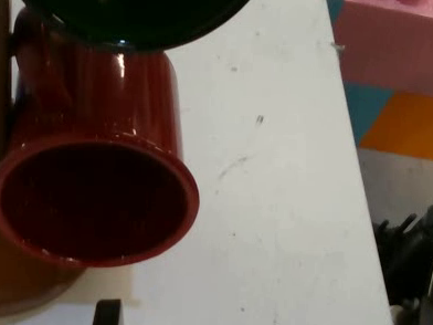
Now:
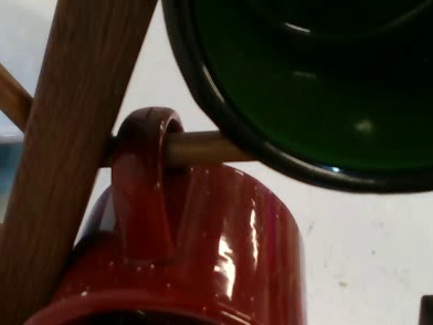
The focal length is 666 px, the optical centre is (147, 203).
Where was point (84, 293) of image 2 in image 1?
[23, 145]
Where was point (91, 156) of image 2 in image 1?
[0, 54]
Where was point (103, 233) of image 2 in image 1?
[29, 96]
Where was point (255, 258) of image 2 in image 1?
[130, 89]
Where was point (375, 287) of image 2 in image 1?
[260, 65]
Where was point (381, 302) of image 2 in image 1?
[266, 75]
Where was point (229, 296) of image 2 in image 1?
[114, 122]
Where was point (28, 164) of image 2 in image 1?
out of view
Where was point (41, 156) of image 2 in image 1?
out of view
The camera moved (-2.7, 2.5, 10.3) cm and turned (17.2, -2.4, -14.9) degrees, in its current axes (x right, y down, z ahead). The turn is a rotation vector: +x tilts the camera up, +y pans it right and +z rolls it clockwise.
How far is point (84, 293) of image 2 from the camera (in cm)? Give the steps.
In image 1: (23, 145)
Lens distortion: small
Without the rotation = (23, 145) rotated by (-17.2, 2.4, 14.9) degrees = (43, 318)
Disparity in x = 43 - 84 = -41 px
Pixels from centre = 43 - 147 = -104 px
Depth = (focal length * move right - pixels from centre * move ahead) / disparity = (666 * (-2.7) - (-104) * 10.3) / (-41) = (-1798.2 - (-1071.2)) / (-41) = -727 / (-41) = 17.7 cm
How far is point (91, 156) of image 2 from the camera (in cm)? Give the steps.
In image 1: (0, 54)
Lens distortion: small
Without the rotation = (0, 54) rotated by (-17.2, 2.4, 14.9) degrees = (49, 227)
Disparity in y = 227 - 156 = 71 px
Pixels from centre = 227 - 203 = 24 px
Depth = (focal length * move down - pixels from centre * move ahead) / disparity = (666 * 2.5 - 24 * 10.3) / 71 = (1665 - 247.2) / 71 = 1417.8 / 71 = 20.0 cm
